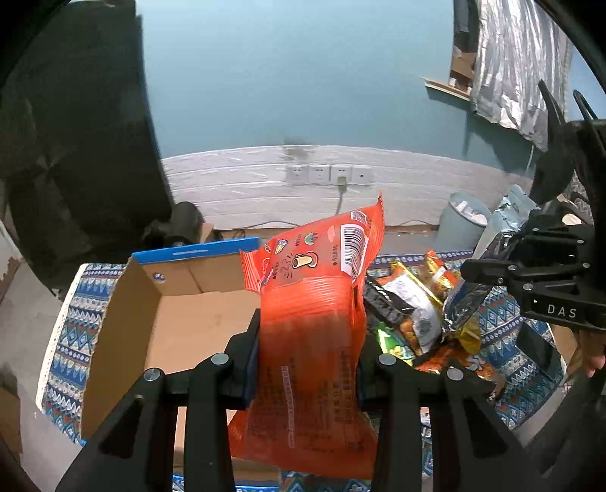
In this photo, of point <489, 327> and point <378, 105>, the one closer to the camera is point <489, 327>.
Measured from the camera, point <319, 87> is 24.8 inches away.
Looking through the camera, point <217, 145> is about 29.7 inches away.
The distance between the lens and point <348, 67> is 22.5 inches.
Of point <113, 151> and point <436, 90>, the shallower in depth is point <113, 151>.
